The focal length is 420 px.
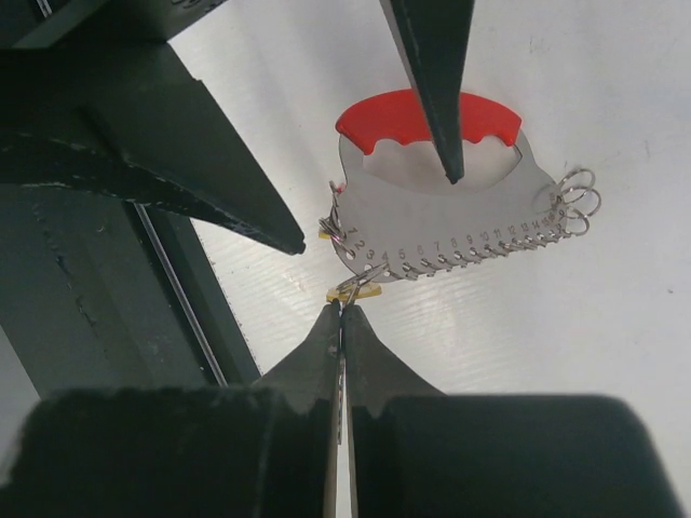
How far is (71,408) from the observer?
3.1 centimetres

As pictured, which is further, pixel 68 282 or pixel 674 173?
pixel 68 282

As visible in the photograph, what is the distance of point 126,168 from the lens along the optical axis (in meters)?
0.087

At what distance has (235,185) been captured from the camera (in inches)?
4.66

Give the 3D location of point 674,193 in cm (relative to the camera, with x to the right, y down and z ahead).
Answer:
(18.9, -3.9, 23.5)

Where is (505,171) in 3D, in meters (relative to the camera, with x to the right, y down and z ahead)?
(0.093, -0.052, 0.238)

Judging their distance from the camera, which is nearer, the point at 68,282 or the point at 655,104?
the point at 655,104

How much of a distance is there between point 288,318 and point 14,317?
0.199 metres

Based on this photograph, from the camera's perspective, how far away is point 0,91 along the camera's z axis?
0.216 feet

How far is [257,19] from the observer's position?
0.239 meters

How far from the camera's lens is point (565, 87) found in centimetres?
22.9

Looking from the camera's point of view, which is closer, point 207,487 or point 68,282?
point 207,487

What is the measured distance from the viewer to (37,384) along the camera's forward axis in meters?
0.304

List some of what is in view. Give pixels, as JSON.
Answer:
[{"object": "yellow-headed key", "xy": [356, 289]}]

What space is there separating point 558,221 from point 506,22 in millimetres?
113

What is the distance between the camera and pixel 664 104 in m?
0.226

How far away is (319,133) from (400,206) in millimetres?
94

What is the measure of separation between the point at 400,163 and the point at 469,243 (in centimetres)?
8.1
